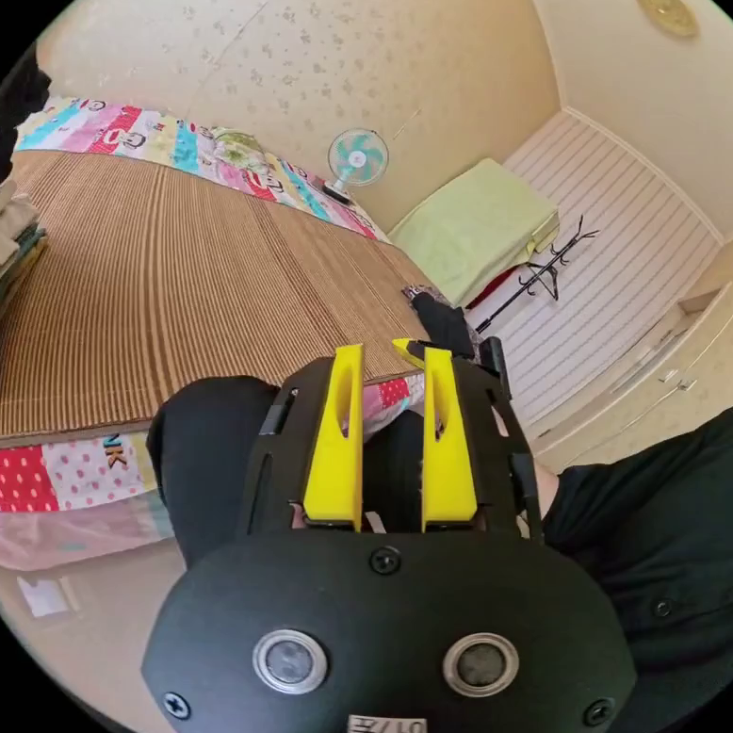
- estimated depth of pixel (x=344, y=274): 0.85 metres
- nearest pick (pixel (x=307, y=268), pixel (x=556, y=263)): pixel (x=307, y=268)
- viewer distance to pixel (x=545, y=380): 2.15 metres
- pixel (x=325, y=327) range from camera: 0.61 metres
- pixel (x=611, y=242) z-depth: 1.58 metres
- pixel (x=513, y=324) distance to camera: 2.29 metres
